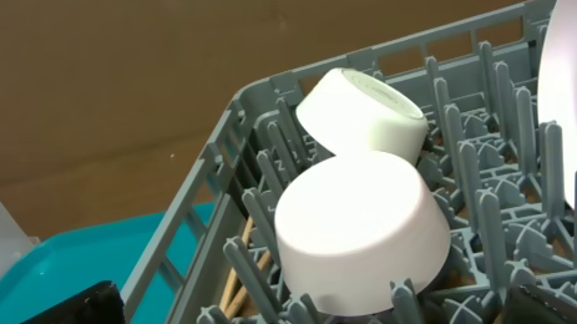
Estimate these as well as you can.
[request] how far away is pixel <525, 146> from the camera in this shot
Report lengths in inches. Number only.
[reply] 11.9
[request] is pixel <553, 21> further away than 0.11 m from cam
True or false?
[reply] True.
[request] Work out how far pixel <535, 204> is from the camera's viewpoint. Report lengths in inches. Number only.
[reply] 11.4
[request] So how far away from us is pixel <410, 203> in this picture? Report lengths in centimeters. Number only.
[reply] 22.2
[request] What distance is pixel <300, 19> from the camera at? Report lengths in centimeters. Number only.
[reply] 56.3
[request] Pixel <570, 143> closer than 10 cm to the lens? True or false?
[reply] False.
